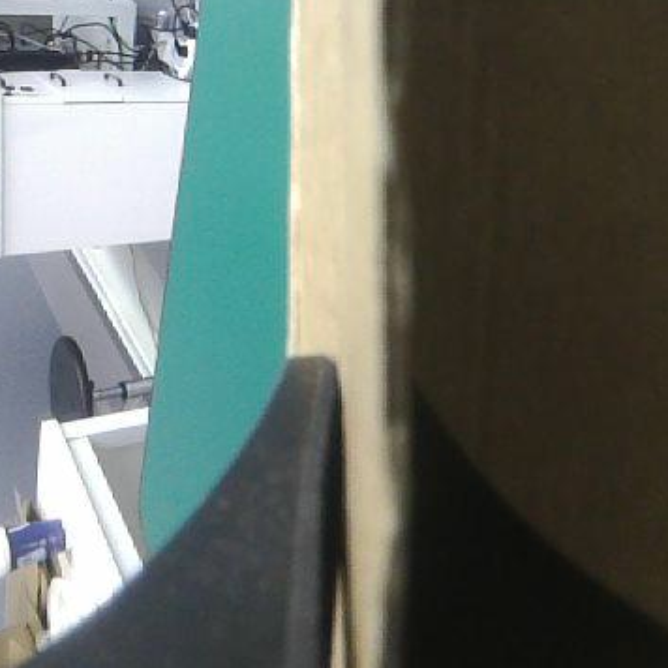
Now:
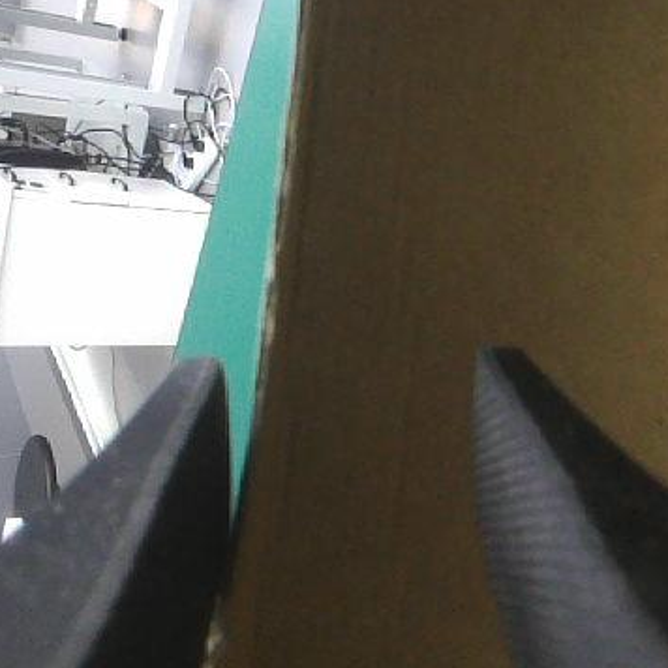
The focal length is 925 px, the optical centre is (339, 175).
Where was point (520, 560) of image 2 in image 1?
on the gripper
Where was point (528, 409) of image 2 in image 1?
on the gripper
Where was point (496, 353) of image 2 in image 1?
on the gripper
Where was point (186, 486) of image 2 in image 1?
on the gripper
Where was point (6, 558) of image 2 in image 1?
on the gripper
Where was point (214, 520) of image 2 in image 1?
on the gripper
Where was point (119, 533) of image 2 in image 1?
on the gripper
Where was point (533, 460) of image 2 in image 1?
on the gripper
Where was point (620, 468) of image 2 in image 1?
on the gripper
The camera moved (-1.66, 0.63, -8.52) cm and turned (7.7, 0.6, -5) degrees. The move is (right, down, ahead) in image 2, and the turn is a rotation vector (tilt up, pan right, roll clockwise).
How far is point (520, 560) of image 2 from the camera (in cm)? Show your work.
In image 1: it moves with the camera, so can't triangulate
Depth by eye ≈ 9.5 cm
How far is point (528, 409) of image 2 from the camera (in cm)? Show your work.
In image 1: it moves with the camera, so can't triangulate
Depth by eye ≈ 9.7 cm
